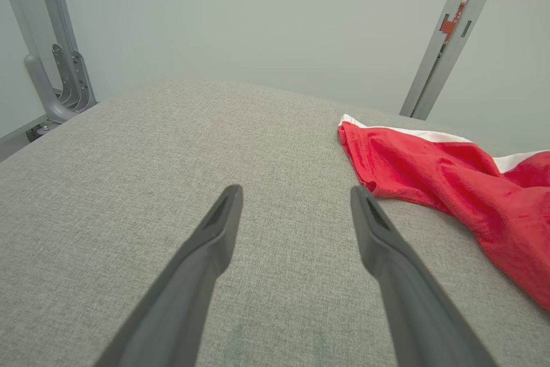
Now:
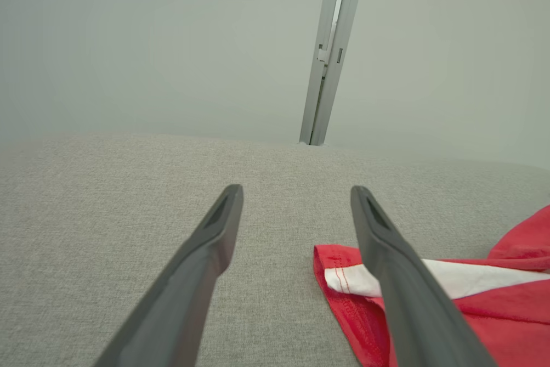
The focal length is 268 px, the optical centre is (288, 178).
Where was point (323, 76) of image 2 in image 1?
[443, 48]
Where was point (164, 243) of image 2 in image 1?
[303, 182]
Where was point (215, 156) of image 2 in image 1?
[335, 114]
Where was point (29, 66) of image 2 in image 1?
[160, 14]
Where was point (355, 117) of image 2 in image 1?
[467, 99]
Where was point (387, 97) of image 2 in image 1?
[511, 81]
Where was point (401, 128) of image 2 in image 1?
[518, 119]
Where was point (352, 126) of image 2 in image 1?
[461, 109]
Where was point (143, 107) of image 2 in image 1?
[251, 63]
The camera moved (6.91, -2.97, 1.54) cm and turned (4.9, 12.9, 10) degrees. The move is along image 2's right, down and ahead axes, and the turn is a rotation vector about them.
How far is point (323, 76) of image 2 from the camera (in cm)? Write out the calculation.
In image 1: (443, 48)
Lens distortion: small
With the camera's turn undone = (443, 48) rotated by (-4.9, -12.9, -10) degrees = (348, 68)
Parallax in x = 348 - 323 = 25 px
Pixels from centre = 348 - 288 = 60 px
Depth = (focal length * move right - pixels from centre * move ahead) / parallax = (268 * 6.91 - 60 * 1.54) / 25 = (1851.88 - 92.4) / 25 = 1759.48 / 25 = 70.4 cm
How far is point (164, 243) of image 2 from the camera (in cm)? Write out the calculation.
In image 1: (303, 182)
Lens distortion: small
With the camera's turn undone = (303, 182) rotated by (-4.9, -12.9, -10) degrees = (245, 208)
Parallax in x = 245 - 164 = 81 px
Pixels from centre = 245 - 288 = -43 px
Depth = (focal length * move right - pixels from centre * move ahead) / parallax = (268 * 6.91 - (-43) * 1.54) / 81 = (1851.88 - (-66.22)) / 81 = 1918.1 / 81 = 23.7 cm
